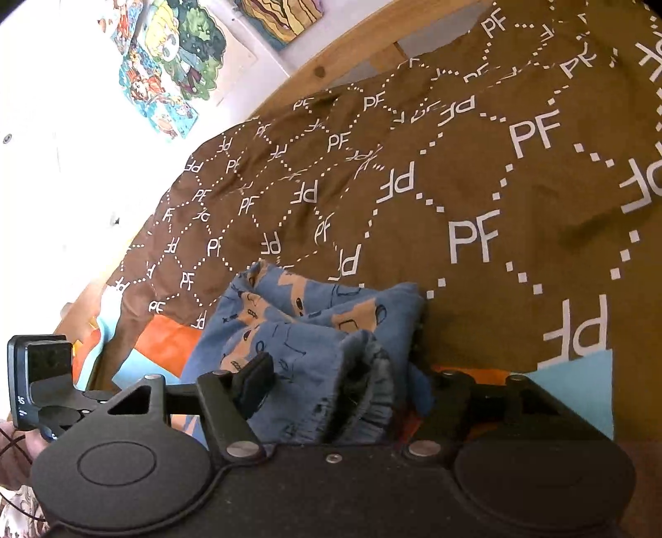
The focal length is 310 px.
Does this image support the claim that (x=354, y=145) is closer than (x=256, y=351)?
No

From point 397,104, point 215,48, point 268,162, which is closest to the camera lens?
point 397,104

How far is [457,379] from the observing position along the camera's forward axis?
90mm

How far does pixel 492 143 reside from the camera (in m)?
0.144

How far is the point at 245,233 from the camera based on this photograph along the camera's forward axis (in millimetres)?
367

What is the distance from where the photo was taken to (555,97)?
0.114 metres

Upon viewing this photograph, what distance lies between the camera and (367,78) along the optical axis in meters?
0.366

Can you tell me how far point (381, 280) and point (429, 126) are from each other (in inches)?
4.76

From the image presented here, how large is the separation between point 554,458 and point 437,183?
0.161 m

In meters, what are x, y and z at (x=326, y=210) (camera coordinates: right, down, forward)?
(-0.008, -0.073, 0.296)

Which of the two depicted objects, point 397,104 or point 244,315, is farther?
point 397,104

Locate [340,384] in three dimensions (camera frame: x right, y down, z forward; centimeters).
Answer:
(0.2, 3.8, 11.4)

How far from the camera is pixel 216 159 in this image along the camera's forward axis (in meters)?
0.489

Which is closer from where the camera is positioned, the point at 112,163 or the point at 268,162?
the point at 268,162

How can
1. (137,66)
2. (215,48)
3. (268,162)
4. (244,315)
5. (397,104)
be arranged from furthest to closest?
1. (137,66)
2. (215,48)
3. (268,162)
4. (397,104)
5. (244,315)

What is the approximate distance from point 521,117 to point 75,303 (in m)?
0.769

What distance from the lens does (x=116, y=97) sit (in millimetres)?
722

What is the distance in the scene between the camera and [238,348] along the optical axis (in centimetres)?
18.8

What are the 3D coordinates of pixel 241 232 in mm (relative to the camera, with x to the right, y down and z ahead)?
(-117, -67, 371)

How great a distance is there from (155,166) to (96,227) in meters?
1.343

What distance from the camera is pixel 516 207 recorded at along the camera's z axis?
0.128 meters

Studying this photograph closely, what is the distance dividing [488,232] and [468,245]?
0.013 m

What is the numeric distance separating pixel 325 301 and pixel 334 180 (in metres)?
0.164
